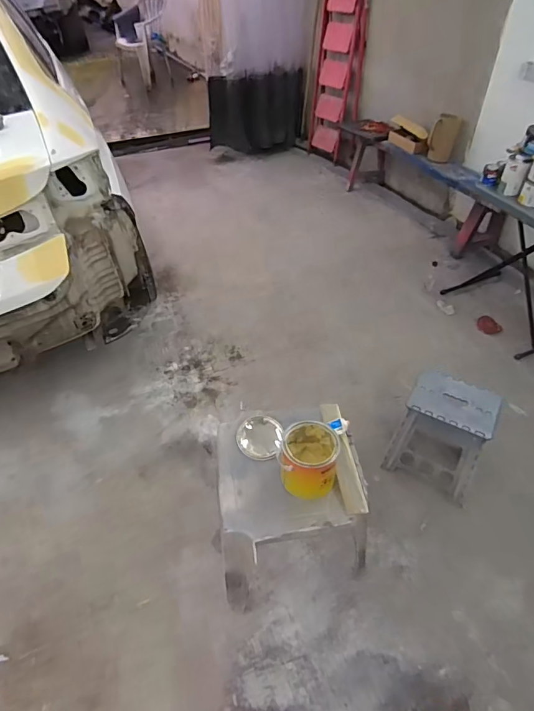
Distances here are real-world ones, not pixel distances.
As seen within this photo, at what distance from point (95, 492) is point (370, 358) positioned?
139.2 cm

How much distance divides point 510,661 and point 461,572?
0.265 meters

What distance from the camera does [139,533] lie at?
162.1 centimetres

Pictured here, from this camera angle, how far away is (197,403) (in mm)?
2098

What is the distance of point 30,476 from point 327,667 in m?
1.397

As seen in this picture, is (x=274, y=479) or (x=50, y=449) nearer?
(x=274, y=479)

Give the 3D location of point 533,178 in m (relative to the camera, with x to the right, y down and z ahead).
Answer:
(1.217, -0.813, 1.996)

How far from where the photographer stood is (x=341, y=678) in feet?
4.353

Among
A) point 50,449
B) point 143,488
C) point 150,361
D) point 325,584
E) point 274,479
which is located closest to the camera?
point 274,479

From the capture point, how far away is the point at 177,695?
1329mm

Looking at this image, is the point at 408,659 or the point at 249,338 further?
the point at 249,338

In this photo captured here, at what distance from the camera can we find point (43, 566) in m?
1.578

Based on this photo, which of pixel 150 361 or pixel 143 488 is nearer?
pixel 143 488

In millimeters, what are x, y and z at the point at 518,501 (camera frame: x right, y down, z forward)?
(919, 535, 1594)

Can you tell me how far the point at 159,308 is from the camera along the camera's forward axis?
263.6 centimetres

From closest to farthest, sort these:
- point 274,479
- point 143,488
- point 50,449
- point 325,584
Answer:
point 274,479 < point 325,584 < point 143,488 < point 50,449

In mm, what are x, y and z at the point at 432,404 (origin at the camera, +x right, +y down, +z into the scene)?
(588, 173, 1548)

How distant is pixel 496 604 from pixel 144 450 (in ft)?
4.740

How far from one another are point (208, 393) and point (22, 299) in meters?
0.945

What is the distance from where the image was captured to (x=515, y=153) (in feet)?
6.681

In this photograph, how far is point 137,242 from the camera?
2.122m

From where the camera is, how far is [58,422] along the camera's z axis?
2.061 meters

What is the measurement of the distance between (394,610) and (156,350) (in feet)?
5.396
